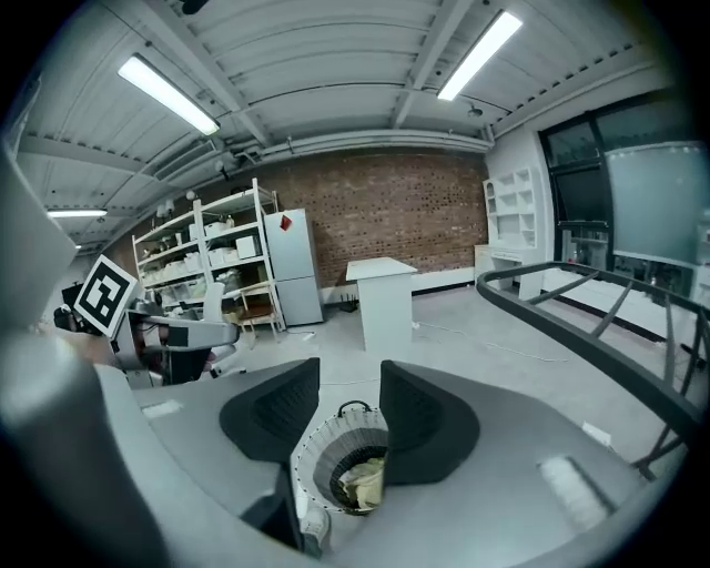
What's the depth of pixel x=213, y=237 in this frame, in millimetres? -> Approximately 1732 mm.
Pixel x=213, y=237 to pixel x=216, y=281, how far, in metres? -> Straight line: 0.571 m.
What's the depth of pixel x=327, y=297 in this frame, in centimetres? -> Looks like 261.5 cm.
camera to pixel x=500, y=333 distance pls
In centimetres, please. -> Somewhere near 128.5 cm.
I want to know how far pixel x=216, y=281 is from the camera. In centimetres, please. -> Approximately 185.3 cm.
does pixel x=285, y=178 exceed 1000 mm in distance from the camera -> Yes
